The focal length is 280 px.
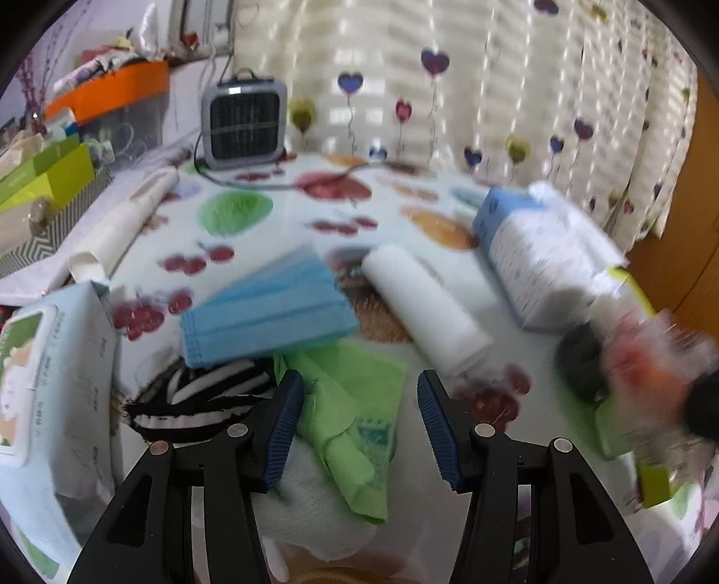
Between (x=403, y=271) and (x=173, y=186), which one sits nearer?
(x=403, y=271)

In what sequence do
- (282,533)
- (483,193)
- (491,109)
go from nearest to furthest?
(282,533)
(483,193)
(491,109)

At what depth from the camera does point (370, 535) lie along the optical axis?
94 mm

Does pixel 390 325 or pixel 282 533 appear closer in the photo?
pixel 282 533

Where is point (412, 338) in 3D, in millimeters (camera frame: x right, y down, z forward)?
(34, 21, 174)

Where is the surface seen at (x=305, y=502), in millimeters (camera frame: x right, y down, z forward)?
(-25, 90, 102)

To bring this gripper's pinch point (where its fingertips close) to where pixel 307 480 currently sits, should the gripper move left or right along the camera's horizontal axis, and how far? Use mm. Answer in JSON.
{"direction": "left", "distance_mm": 24}

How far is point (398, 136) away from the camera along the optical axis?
0.474 m

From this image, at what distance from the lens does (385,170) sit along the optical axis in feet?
1.241

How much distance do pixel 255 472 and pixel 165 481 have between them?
2.7 cm

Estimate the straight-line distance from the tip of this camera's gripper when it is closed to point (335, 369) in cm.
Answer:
1.5

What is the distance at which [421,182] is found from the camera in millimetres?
366

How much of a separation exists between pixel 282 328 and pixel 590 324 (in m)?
0.200

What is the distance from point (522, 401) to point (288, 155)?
43.6 centimetres

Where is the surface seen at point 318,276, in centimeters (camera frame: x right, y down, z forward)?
(-1.9, -1.4, 13.3)

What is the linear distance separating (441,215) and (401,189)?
70mm

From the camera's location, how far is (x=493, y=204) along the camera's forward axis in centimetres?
23.3

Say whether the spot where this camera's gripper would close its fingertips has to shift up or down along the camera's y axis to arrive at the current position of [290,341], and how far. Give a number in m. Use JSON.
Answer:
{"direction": "up", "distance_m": 0.020}

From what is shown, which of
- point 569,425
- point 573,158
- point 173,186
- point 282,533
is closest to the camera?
point 282,533

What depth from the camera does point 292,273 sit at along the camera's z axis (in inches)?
5.06

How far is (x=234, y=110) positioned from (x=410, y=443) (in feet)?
1.290

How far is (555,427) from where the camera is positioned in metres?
0.139

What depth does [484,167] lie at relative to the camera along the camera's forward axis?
53.9 centimetres

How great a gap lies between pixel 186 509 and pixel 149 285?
0.181 m

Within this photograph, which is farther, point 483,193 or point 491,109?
point 491,109

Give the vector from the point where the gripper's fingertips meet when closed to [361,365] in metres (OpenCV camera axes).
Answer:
(0.001, -0.003, 0.012)

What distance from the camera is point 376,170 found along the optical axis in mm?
370
